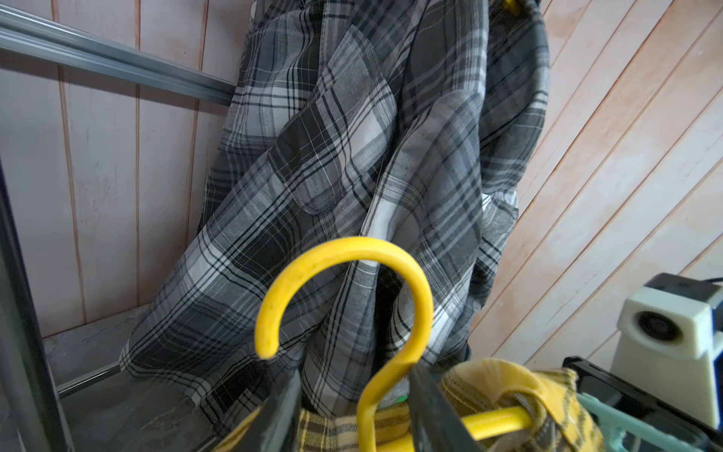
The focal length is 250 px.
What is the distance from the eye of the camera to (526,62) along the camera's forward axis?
184 mm

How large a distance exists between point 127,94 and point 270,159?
0.257 metres

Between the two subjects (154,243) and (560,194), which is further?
(560,194)

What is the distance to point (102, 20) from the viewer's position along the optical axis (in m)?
0.273

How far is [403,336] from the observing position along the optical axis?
18.5 centimetres

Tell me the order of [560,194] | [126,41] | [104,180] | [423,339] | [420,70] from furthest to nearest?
1. [560,194]
2. [104,180]
3. [126,41]
4. [420,70]
5. [423,339]

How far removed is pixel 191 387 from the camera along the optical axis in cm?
34.0

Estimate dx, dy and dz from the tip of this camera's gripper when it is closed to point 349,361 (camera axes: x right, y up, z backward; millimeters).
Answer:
(-5, -51, -116)

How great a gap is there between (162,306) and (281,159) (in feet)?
0.689

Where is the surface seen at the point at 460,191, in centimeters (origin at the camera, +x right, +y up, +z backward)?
(6.2, 2.2, -14.8)

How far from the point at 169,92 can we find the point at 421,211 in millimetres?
394

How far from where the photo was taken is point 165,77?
0.311 meters

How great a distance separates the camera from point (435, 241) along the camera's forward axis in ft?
0.511

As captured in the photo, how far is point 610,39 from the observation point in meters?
0.489

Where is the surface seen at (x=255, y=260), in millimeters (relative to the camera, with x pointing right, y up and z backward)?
(-102, -28, -260)

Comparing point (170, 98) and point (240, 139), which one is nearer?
point (240, 139)

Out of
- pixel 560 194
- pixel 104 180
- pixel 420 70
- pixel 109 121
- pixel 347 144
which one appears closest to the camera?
pixel 420 70

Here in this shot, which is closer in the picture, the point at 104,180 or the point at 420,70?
the point at 420,70

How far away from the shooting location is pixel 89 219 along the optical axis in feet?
1.142

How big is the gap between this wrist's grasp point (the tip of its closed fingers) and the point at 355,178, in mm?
121

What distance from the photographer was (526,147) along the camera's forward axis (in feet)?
0.629

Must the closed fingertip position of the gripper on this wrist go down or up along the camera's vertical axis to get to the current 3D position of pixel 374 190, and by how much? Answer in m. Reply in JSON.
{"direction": "up", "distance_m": 0.077}

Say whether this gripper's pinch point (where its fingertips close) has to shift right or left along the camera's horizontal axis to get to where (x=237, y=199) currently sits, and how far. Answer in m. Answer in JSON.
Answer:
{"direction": "left", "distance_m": 0.111}

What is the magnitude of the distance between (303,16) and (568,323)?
0.766 metres

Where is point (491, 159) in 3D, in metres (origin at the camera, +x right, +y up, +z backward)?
(0.107, 0.053, -0.197)

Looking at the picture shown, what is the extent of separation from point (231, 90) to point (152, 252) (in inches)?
11.41

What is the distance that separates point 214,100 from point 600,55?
71.3 centimetres
